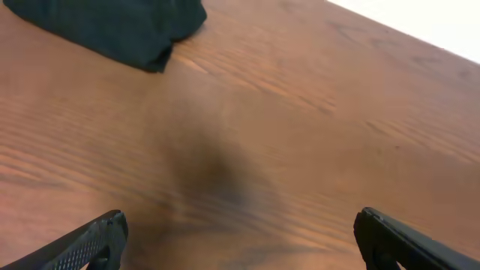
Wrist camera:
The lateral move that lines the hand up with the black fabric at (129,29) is 5.0 in to the left.
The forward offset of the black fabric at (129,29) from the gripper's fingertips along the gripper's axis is 8.9 in.
